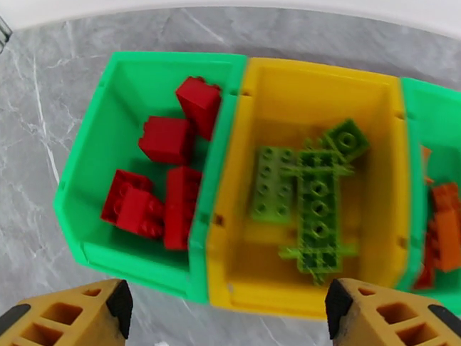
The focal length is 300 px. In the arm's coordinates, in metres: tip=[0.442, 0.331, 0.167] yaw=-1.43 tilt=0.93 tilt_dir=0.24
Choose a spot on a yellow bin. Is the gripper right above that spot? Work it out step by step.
Yellow bin: pixel (268, 289)
Going straight down, the gripper lands at: (252, 289)
Gap right in the picture ≈ 0.011 m
Gap up in the picture ≈ -0.001 m
Picture right, in the arm's axes = (cos(yaw), sin(yaw)) = (cos(-1.43), sin(-1.43)) = (0.140, -0.990)
Picture up, in the arm's axes = (-sin(yaw), cos(yaw)) = (0.990, 0.140)
Move = gap right × picture right + gap up × picture up = 0.011 × (0.140, -0.990) + (-0.001) × (0.990, 0.140) = (0.001, -0.011) m
New position = tip + move = (0.442, 0.331) + (0.001, -0.011) = (0.443, 0.320) m
Distance to move = √(0.001² + (-0.011)²) = 0.011 m
Lined up (within 0.02 m)? 0.011 < 0.02, so yes
